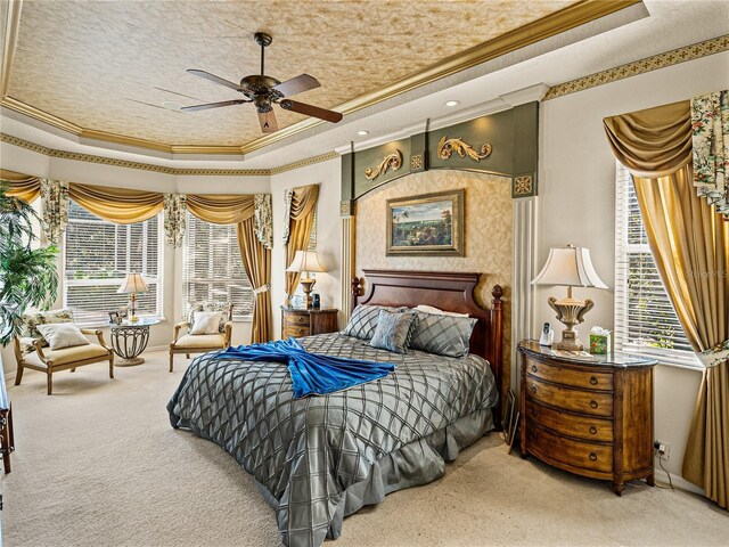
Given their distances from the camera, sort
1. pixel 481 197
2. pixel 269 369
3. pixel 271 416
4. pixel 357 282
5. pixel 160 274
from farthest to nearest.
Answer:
pixel 160 274, pixel 357 282, pixel 481 197, pixel 269 369, pixel 271 416

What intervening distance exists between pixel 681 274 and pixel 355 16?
9.05 ft

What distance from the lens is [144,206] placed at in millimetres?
6266

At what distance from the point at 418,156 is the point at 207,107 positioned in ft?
7.12

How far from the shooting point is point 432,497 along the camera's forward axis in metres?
2.59

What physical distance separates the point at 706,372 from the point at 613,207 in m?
1.24

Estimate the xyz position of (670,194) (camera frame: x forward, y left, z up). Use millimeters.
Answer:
(2750, -2045, 529)

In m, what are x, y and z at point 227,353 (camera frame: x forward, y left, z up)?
(3.54, 1.18, -0.69)

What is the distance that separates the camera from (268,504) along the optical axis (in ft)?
8.19

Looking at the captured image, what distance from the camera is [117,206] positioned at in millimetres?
6016

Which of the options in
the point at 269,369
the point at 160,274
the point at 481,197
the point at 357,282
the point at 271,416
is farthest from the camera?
the point at 160,274

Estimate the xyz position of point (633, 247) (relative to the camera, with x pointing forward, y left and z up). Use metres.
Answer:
(3.01, -1.97, 0.19)

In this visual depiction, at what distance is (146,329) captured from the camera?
227 inches

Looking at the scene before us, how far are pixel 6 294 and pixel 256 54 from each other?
130 inches

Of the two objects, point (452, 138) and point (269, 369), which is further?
point (452, 138)

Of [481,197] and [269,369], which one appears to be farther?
[481,197]

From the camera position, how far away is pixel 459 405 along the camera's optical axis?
122 inches

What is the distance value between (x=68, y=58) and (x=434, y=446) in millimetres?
4198

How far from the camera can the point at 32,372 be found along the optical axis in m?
5.27

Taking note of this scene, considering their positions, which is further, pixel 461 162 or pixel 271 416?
pixel 461 162

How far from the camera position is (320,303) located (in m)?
5.65

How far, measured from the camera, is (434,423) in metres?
2.85

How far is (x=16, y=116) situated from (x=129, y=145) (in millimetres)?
1372
